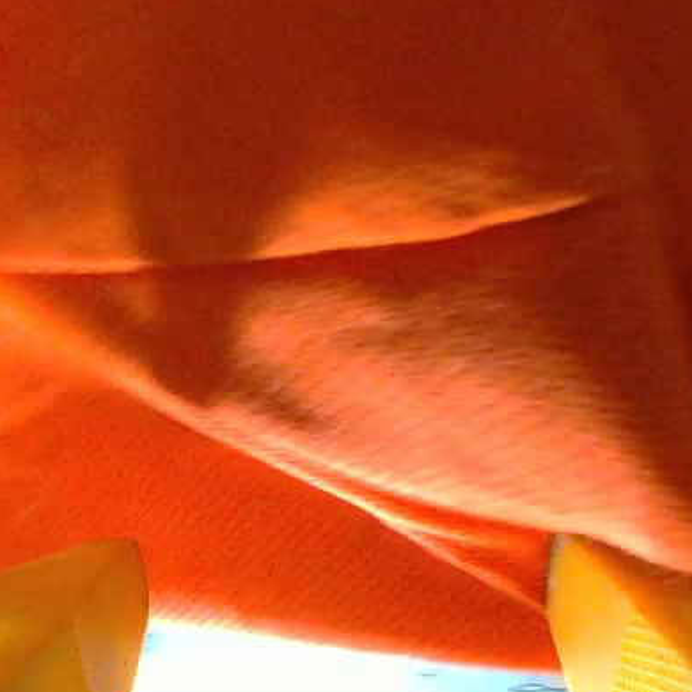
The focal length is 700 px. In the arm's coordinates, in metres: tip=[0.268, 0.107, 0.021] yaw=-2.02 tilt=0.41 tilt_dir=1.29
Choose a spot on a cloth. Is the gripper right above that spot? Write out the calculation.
Cloth: pixel (334, 243)
Spot straight below the gripper: (373, 525)
Error right in the image ~ -0.005 m
Error up in the image ~ 0.044 m
Image right, in the arm's axes = (cos(yaw), sin(yaw)) = (cos(-2.02), sin(-2.02)) = (-0.434, -0.901)
Image up, in the arm's axes = (-sin(yaw), cos(yaw)) = (0.901, -0.434)
Move = error right * image right + error up * image up = -0.005 * (-0.434, -0.901) + 0.044 * (0.901, -0.434) = (0.042, -0.015) m
Target = tip + move = (0.268, 0.107) + (0.042, -0.015) = (0.310, 0.092) m
Length of the move = sqrt(0.042**2 + (-0.015)**2) = 0.045 m
Lined up (within 0.02 m)? 0.045 >= 0.02, so no
